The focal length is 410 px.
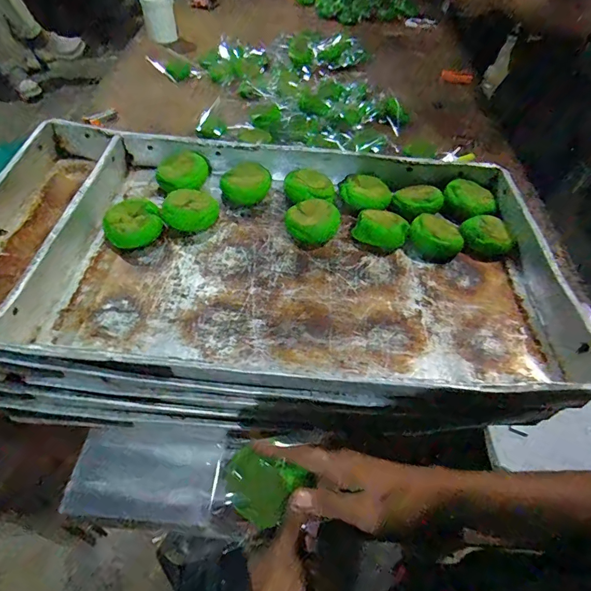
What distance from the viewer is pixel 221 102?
1100 mm

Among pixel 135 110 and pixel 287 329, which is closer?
pixel 287 329

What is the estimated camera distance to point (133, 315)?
0.491 meters

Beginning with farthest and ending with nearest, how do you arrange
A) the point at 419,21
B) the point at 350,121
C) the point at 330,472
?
the point at 419,21 → the point at 350,121 → the point at 330,472

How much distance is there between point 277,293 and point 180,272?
0.431 feet

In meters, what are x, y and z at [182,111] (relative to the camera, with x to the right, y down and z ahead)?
(-0.339, -0.551, 1.219)

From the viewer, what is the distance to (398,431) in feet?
1.675

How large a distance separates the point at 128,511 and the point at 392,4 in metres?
1.817

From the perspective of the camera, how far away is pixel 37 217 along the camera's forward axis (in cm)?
57.9

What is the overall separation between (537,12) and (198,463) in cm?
117.4

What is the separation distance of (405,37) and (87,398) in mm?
1823

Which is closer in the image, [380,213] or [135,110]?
[380,213]

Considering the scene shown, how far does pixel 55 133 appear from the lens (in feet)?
2.042

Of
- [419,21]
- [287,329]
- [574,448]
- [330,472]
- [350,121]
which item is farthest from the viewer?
[419,21]

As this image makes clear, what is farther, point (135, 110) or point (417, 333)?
point (135, 110)

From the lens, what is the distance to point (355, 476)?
0.348 meters

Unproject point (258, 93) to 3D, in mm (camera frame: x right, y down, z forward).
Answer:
(-107, -583, 1172)

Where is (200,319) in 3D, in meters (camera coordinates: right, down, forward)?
(-0.114, 0.029, 0.495)

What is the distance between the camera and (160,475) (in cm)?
58.5

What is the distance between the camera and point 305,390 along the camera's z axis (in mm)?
431

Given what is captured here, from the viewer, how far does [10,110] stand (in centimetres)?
225.4

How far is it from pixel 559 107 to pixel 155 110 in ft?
3.899

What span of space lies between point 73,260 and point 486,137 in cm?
104.8
